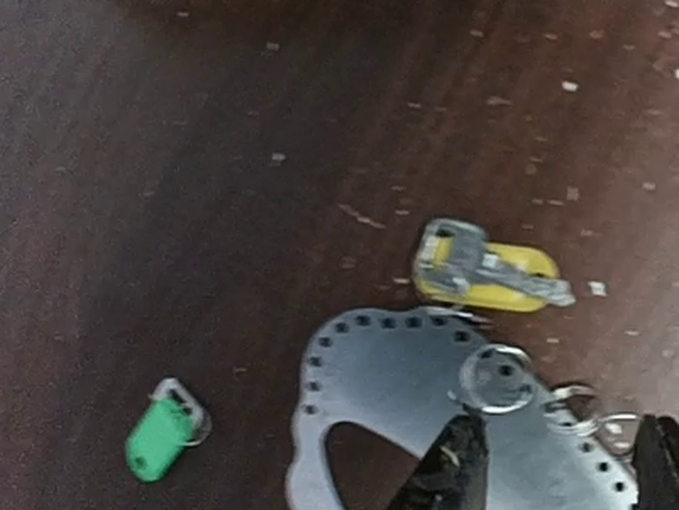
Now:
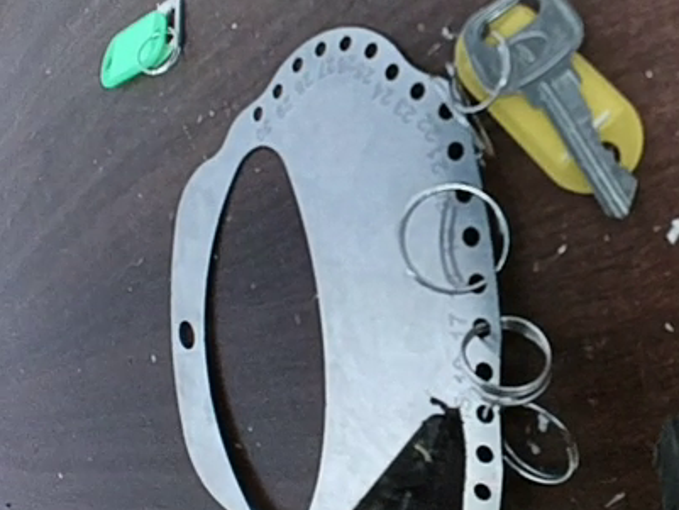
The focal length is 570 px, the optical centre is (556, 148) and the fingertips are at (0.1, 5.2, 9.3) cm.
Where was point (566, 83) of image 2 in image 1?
[492, 261]
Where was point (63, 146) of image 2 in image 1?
out of view
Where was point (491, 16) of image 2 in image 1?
[426, 254]
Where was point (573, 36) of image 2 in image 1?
[478, 235]
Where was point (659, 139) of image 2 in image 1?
[557, 253]
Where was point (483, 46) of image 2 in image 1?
[434, 273]
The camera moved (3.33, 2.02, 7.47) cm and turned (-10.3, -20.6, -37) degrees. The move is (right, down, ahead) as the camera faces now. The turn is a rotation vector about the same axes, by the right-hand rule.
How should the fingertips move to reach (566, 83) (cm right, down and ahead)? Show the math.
Same point in image 1: (492, 261)
Lens distortion: small
Corrected for the turn = (492, 261) rotated by (10.3, 20.6, 37) degrees = (662, 167)
Parallax in x = 662 - 566 = 96 px
Pixels from centre = 662 - 556 = 106 px
Depth = (focal length * move right - pixels from centre * move ahead) / parallax = (570 * 3.33 - 106 * 7.47) / 96 = (1898.1 - 791.82) / 96 = 1106.28 / 96 = 11.5 cm
Right of the camera = (x - centre x) * depth / focal length = (566 - 556) * 11.5 / 570 = 0.2 cm
Down from the camera = (y - centre y) * depth / focal length = (83 - 148) * 11.5 / 570 = -1.3 cm
From the fingertips = (right, down, depth) - fingertips = (0.2, -1.3, 11.5) - (0.1, 5.2, 9.3) = (0.1, -6.5, 2.2) cm
Between the fingers? no
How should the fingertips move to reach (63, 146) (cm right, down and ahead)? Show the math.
Same point in image 1: out of view, so can't triangulate
Depth by eye: about 18.8 cm
Right of the camera: about -21.9 cm
Down from the camera: about -0.1 cm
From the fingertips = (right, down, depth) - fingertips = (-21.9, -0.1, 18.8) - (0.1, 5.2, 9.3) = (-22.0, -5.3, 9.5) cm
Between the fingers? no
